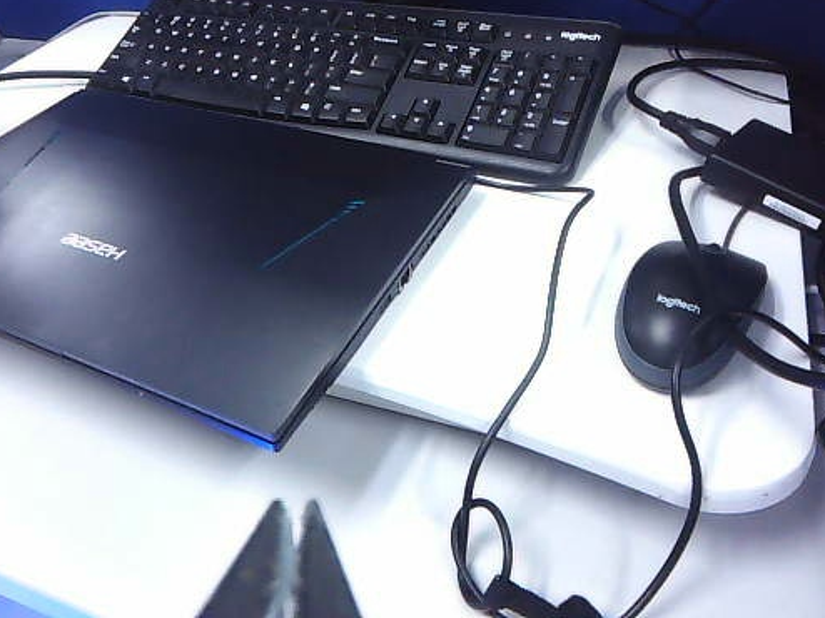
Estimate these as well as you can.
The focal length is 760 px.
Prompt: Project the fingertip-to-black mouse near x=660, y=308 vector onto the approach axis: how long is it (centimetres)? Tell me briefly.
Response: Approximately 22.9 cm.

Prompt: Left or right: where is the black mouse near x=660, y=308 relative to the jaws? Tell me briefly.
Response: Hmm, right.

